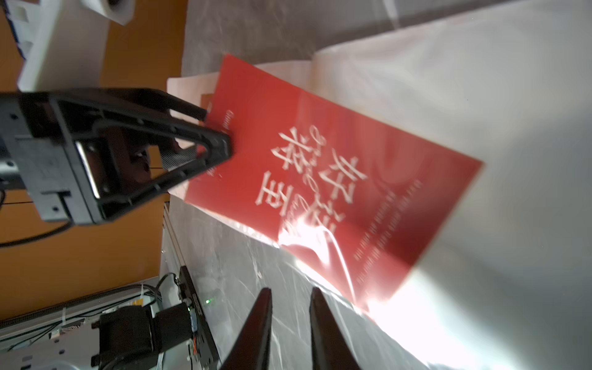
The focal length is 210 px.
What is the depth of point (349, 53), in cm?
12.5
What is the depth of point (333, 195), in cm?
12.5
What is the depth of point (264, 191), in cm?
14.0
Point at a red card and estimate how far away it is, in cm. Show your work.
Position in the image: (319, 176)
Opposite edges: (293, 254), (353, 111)
Size in the image = √((353 - 293)² + (254 - 111)²) = 155 px
Actual size ≈ 9.4 cm
Depth = focal length × actual size / size in the image = 210 × 9.4 / 155 = 12.7 cm
